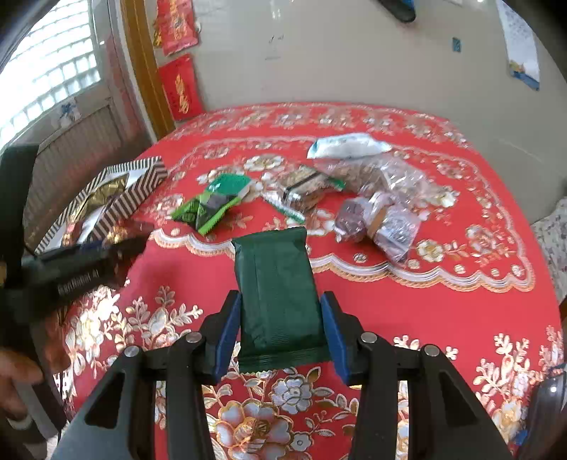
1. So how far away from us is the spot at pixel (190,197) in this picture?
0.276 m
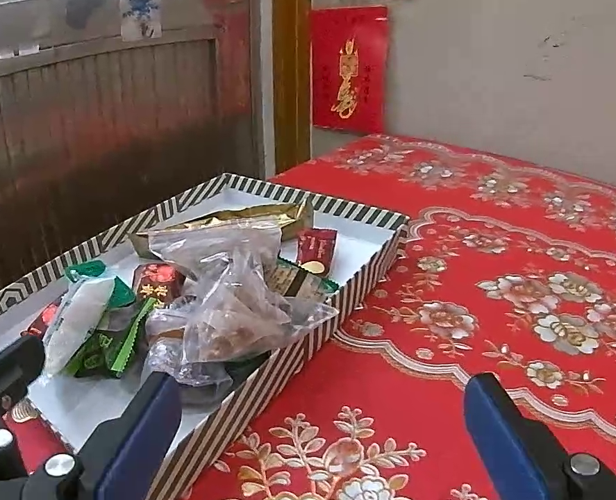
2. So how far away from us is the spot at pixel (358,48) in this picture?
0.772 m
